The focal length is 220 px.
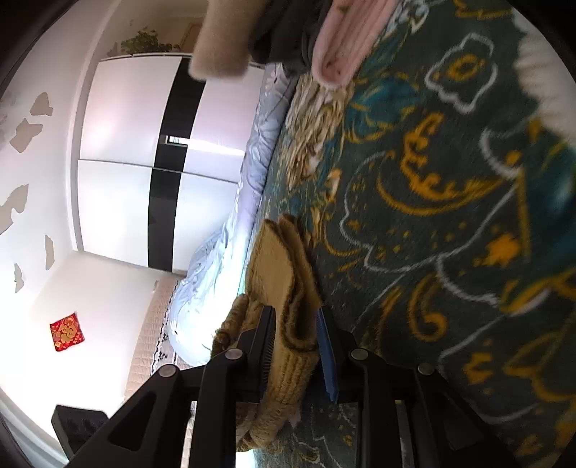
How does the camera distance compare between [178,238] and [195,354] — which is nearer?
[195,354]

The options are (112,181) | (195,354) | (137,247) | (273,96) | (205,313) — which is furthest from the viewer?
(137,247)

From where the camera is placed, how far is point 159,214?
188.7cm

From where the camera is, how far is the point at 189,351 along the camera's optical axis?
4.078 feet

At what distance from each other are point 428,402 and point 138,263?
8.927ft

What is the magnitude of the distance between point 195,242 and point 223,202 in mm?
527

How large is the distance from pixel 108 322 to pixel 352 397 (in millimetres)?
2120

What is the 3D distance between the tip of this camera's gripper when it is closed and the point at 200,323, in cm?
114.6

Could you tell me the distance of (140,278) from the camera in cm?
189.1

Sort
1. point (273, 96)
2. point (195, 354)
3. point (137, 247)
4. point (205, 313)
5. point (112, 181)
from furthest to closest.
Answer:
point (137, 247)
point (112, 181)
point (195, 354)
point (205, 313)
point (273, 96)

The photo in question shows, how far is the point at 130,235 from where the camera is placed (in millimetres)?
1941

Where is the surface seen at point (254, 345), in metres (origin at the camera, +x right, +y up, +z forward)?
(-0.016, -0.040, 0.089)

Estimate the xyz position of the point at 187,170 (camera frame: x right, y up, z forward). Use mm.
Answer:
(-944, 750, 1733)

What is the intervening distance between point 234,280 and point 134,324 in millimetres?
1307

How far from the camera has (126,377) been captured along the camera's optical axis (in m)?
1.025

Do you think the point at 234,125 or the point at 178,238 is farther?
the point at 178,238

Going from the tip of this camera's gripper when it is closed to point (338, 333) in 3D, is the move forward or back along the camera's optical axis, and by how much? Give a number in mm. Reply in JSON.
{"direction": "back", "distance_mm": 35}

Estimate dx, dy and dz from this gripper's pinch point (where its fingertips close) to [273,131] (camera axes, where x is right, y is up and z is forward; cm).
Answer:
(-5.9, 40.8, 47.5)

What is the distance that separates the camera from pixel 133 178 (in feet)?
5.396

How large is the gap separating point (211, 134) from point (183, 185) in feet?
1.737

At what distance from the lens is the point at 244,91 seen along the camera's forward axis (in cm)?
146.1

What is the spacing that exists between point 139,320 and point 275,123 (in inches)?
70.82

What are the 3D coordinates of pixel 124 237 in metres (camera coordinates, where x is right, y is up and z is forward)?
(-1.855, 0.174, 1.936)

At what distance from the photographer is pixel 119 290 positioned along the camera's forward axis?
166.6 centimetres

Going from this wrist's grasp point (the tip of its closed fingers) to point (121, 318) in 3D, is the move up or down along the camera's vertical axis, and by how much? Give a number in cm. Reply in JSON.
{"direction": "down", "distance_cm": 52.3}

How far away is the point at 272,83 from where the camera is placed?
1.835 feet

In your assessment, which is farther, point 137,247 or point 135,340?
point 137,247
